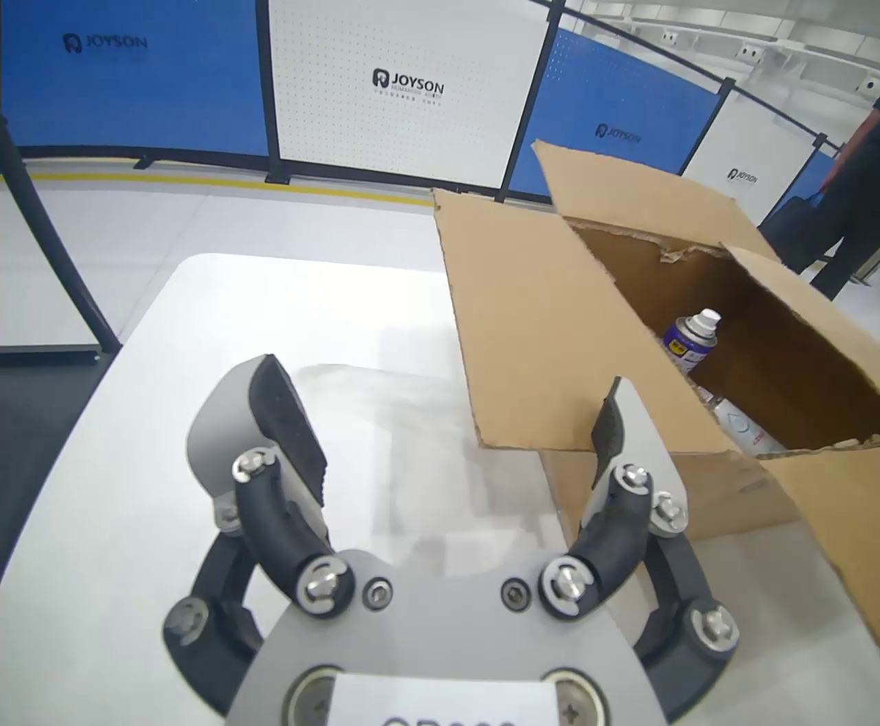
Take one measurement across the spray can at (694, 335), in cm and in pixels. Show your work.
Physical size ≈ 4.4 cm
Opposite edges: (677, 319), (710, 351)
Size in pixels = sqrt((710 - 677)^2 + (351 - 319)^2) = 46 px
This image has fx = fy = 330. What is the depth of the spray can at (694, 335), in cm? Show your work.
Depth = focal length * physical size / size in pixels = 330 * 4.4 / 46 = 31.6 cm
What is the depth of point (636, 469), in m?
0.083
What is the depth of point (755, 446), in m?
0.313
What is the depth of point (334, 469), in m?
0.258
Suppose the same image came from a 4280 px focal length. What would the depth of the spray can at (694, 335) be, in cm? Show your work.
Depth = focal length * physical size / size in pixels = 4280 * 4.4 / 46 = 409.4 cm
